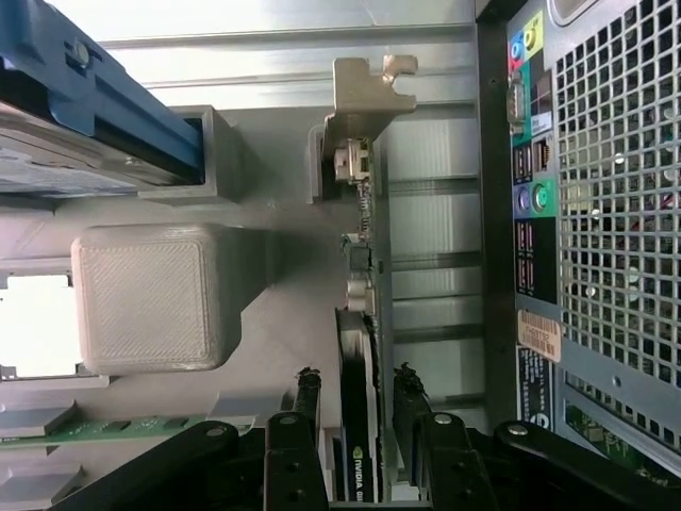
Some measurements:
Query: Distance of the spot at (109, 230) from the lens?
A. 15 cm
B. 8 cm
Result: B. 8 cm
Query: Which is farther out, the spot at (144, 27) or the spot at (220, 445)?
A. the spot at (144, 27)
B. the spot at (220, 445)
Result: A. the spot at (144, 27)
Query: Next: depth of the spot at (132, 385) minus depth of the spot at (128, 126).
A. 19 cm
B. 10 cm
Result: B. 10 cm
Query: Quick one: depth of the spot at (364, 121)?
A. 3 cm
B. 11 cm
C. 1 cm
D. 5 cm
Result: B. 11 cm
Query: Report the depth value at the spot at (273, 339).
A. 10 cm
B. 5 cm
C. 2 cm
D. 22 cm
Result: D. 22 cm
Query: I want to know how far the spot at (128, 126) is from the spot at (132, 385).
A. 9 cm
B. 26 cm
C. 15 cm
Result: C. 15 cm
